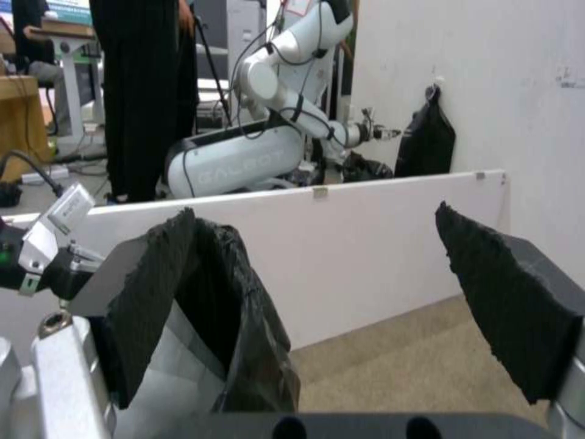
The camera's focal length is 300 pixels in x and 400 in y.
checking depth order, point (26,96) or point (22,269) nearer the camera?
point (22,269)
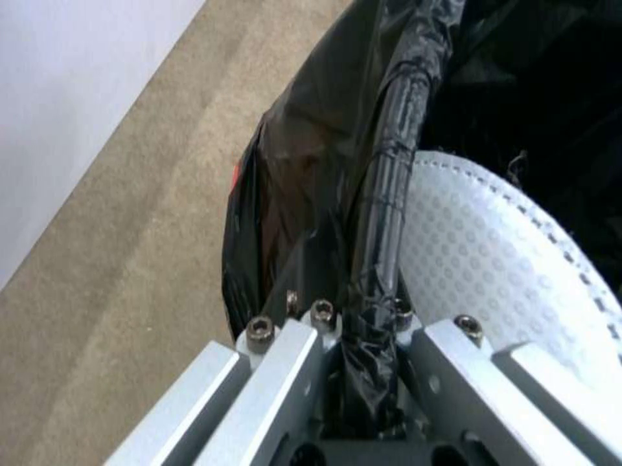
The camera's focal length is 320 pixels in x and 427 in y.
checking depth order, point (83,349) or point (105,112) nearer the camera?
point (83,349)
